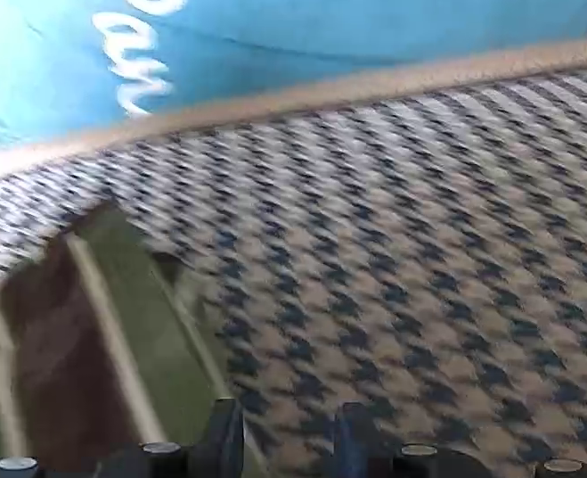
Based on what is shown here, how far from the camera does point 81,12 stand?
45.0 centimetres

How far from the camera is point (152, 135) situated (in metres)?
0.452

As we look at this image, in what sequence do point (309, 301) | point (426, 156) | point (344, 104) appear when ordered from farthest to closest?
point (344, 104) > point (426, 156) > point (309, 301)

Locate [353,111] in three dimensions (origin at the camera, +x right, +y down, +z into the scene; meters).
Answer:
(0.041, -0.088, 0.451)

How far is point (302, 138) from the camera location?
421mm

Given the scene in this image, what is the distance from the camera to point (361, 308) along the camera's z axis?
0.286m

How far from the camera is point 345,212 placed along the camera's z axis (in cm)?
34.7

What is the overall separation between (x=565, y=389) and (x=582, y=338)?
0.030 meters

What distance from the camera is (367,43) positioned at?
484 millimetres

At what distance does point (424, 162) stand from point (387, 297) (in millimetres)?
118

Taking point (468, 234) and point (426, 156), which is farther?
point (426, 156)

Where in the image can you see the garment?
[32,358]

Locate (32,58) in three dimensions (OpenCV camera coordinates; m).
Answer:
(-0.192, -0.134, 0.452)

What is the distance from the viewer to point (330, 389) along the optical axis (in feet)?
0.814

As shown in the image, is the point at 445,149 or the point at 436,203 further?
the point at 445,149

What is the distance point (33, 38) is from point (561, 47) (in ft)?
1.352

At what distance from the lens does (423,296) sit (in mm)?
287

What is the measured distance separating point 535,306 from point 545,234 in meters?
0.055
